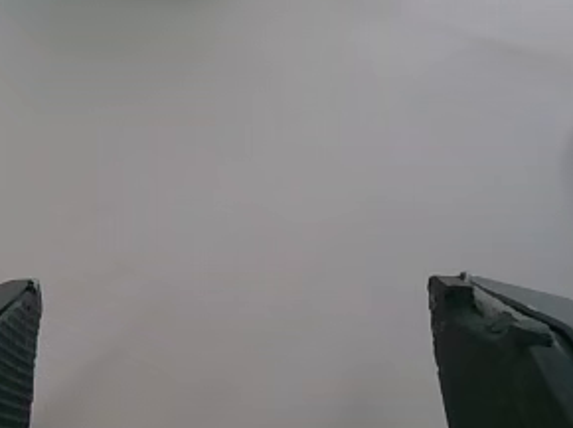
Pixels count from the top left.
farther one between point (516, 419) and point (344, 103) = Point (344, 103)
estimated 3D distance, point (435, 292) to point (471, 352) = 0.016 meters
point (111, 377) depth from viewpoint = 0.146 meters
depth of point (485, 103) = 0.287 meters
